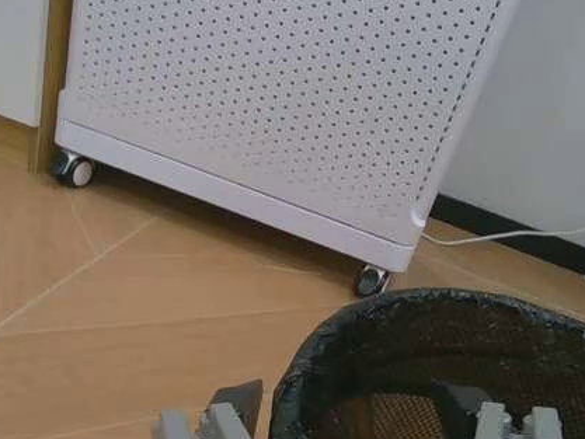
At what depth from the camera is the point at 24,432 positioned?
445mm

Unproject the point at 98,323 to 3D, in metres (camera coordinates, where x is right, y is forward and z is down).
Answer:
(-0.208, 0.597, 0.112)

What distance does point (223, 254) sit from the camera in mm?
818

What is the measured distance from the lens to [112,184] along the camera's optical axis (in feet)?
3.017

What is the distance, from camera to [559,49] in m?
1.077

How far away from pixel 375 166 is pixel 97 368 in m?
0.424

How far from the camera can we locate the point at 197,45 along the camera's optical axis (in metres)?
0.753

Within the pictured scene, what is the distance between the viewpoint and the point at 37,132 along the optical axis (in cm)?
85.0

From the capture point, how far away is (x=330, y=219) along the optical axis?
784mm

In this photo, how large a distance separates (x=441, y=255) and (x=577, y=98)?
1.376 feet

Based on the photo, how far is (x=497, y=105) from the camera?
1.138m

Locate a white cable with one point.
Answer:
(575,232)

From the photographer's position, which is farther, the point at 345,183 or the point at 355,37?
the point at 345,183

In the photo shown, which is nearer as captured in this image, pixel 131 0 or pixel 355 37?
pixel 355 37

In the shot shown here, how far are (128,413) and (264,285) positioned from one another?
0.309m

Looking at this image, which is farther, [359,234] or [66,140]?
[66,140]

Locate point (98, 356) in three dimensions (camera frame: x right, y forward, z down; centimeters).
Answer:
(-19.3, 55.1, 13.8)

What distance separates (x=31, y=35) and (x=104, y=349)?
1.560ft
